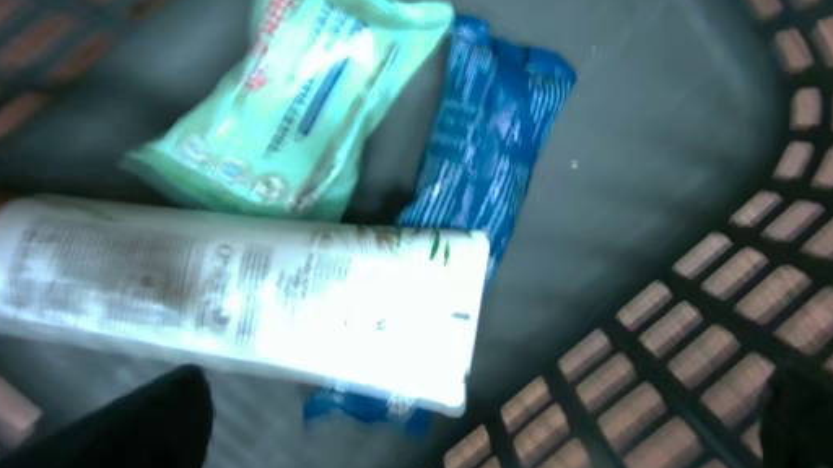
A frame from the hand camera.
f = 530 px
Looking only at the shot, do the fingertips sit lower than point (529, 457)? No
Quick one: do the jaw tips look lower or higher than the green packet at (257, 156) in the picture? Lower
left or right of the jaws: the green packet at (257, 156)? Left
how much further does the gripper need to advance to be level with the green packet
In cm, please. Approximately 12.8 centimetres
